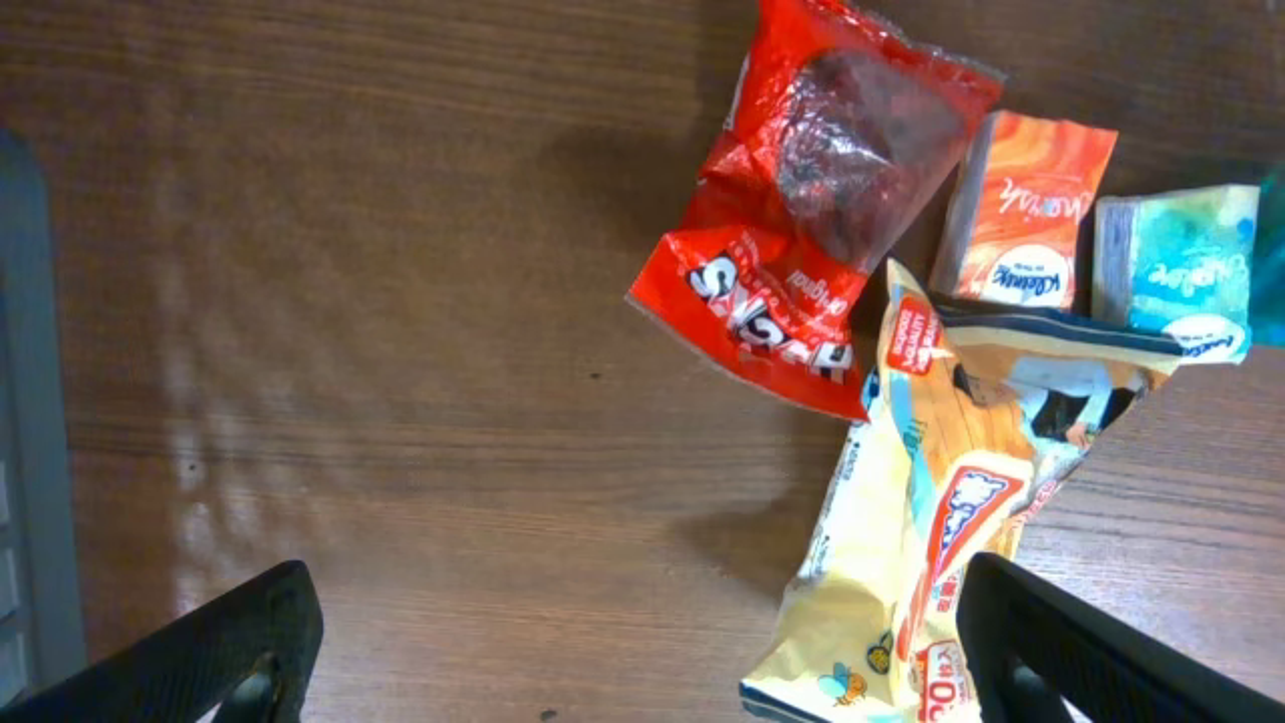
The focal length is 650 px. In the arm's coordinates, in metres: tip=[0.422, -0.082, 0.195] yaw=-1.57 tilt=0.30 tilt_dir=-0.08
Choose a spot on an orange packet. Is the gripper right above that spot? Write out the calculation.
Orange packet: at (1037, 159)
Going straight down, the gripper lands at: (630, 367)
Offset right in the image ≈ 0.156 m
Offset up in the image ≈ 0.090 m
Image right, in the arm's axes = (cos(yaw), sin(yaw)) = (cos(-1.57), sin(-1.57)) = (0.001, -1.000)
Image up, in the arm's axes = (-sin(yaw), cos(yaw)) = (1.000, 0.001)
Move = offset right × image right + offset up × image up = 0.156 × (0.001, -1.000) + 0.090 × (1.000, 0.001) = (0.090, -0.156) m
Goal = tip + move = (0.422, -0.082) + (0.090, -0.156) = (0.512, -0.238) m
Distance to move = √(0.090² + (-0.156)²) = 0.180 m
Lined up (within 0.02 m)? 0.180 ≥ 0.02, so no
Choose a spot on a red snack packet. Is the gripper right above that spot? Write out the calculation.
Red snack packet: at (858, 111)
Going straight down, the gripper lands at: (630, 367)
Offset right in the image ≈ 0.083 m
Offset up in the image ≈ 0.104 m
Image right, in the arm's axes = (cos(yaw), sin(yaw)) = (cos(-1.57), sin(-1.57)) = (0.001, -1.000)
Image up, in the arm's axes = (-sin(yaw), cos(yaw)) = (1.000, 0.001)
Move = offset right × image right + offset up × image up = 0.083 × (0.001, -1.000) + 0.104 × (1.000, 0.001) = (0.104, -0.083) m
Goal = tip + move = (0.422, -0.082) + (0.104, -0.083) = (0.526, -0.165) m
Distance to move = √(0.104² + (-0.083)²) = 0.133 m
Lined up (within 0.02 m)? 0.133 ≥ 0.02, so no
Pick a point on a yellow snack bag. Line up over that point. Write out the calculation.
Yellow snack bag: at (996, 388)
Going straight down, the gripper lands at: (630, 367)
Offset right in the image ≈ 0.135 m
Offset up in the image ≈ 0.004 m
Image right, in the arm's axes = (cos(yaw), sin(yaw)) = (cos(-1.57), sin(-1.57)) = (0.001, -1.000)
Image up, in the arm's axes = (-sin(yaw), cos(yaw)) = (1.000, 0.001)
Move = offset right × image right + offset up × image up = 0.135 × (0.001, -1.000) + 0.004 × (1.000, 0.001) = (0.004, -0.135) m
Goal = tip + move = (0.422, -0.082) + (0.004, -0.135) = (0.426, -0.217) m
Distance to move = √(0.004² + (-0.135)²) = 0.135 m
Lined up before the move (within 0.02 m)? 0.135 ≥ 0.02, so no
